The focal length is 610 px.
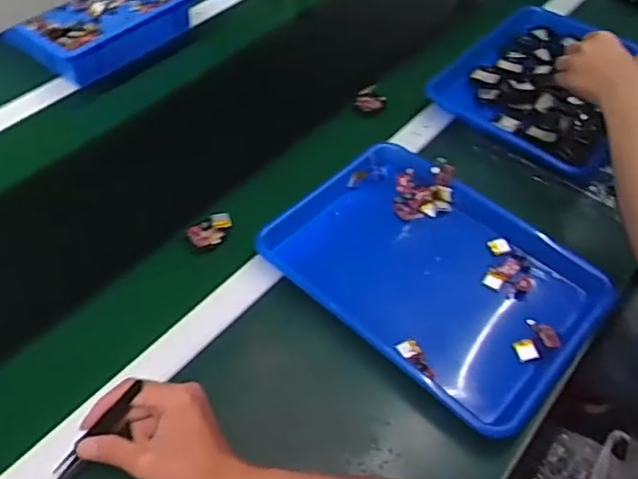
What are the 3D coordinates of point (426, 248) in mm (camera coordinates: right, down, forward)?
(124, 11, 704)

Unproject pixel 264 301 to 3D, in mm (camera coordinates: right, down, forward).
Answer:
(-56, 63, 622)

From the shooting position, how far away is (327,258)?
671mm

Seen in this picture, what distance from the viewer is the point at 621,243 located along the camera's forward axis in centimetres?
70.6

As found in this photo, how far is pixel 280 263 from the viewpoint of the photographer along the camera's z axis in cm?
65.6

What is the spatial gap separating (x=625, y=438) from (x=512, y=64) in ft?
1.84

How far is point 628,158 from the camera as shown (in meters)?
0.68

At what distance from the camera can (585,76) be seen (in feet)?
2.40

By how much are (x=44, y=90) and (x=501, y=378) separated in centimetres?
70.2

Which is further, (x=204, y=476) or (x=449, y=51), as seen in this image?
(x=449, y=51)

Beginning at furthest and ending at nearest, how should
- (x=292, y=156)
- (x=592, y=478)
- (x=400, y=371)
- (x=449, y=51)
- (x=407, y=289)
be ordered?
(x=449, y=51) > (x=292, y=156) > (x=592, y=478) > (x=407, y=289) > (x=400, y=371)

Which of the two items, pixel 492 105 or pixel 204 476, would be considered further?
pixel 492 105

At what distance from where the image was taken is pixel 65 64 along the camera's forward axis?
2.766 ft

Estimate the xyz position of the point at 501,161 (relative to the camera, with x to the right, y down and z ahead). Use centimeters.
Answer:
(23.9, -10.3, 80.2)

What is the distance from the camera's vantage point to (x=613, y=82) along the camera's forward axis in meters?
0.69

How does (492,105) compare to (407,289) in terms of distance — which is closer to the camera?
(407,289)

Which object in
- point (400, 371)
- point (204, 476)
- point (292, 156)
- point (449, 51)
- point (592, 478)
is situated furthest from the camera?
point (449, 51)

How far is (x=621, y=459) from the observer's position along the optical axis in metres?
0.85

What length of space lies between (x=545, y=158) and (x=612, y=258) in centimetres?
14.6

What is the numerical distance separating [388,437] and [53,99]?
0.64 metres

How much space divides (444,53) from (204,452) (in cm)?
91.9

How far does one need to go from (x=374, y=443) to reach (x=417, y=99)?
48.0 cm

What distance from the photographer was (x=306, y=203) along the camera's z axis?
725 mm
